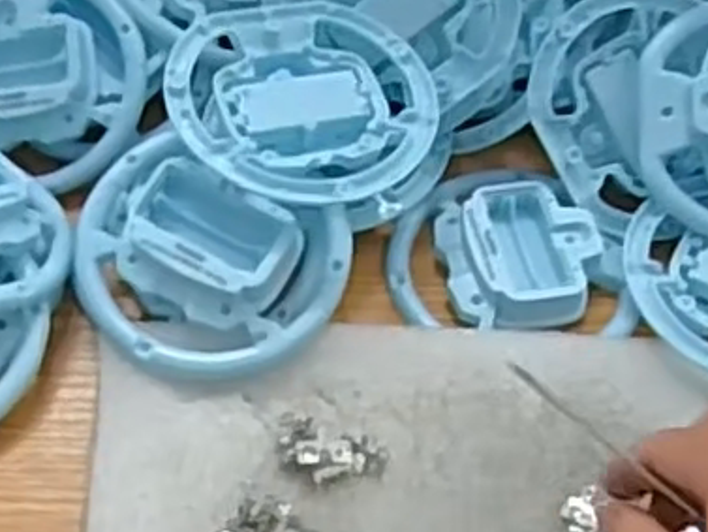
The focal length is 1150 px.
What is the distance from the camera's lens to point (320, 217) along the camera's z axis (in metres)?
0.452

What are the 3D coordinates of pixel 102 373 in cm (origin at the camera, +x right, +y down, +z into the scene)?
(-9.5, 4.0, 43.1)

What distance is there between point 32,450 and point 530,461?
0.183m

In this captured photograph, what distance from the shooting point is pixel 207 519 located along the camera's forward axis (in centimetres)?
40.1

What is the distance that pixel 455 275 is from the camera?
18.28 inches

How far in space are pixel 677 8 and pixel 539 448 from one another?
0.656ft

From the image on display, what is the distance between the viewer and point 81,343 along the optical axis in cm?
45.5

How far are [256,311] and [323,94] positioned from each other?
0.307ft

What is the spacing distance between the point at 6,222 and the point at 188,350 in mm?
87

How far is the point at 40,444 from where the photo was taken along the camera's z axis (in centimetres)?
42.8

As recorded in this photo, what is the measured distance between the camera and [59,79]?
0.486 meters

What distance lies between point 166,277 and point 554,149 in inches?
6.69

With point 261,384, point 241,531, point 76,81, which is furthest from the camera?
point 76,81

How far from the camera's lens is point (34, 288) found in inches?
16.92

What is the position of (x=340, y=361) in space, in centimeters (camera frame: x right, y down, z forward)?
(-0.5, 3.7, 44.1)

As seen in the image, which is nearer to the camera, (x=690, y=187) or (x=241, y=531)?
(x=241, y=531)

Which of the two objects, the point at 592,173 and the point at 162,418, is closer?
the point at 162,418

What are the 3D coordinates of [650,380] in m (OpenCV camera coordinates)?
(0.112, 0.043, 0.439)

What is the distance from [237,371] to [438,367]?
0.250 feet

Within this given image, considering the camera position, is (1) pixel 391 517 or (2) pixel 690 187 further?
(2) pixel 690 187

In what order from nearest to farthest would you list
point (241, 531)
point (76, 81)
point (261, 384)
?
1. point (241, 531)
2. point (261, 384)
3. point (76, 81)

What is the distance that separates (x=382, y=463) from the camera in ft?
1.353

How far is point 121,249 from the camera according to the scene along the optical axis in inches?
17.22
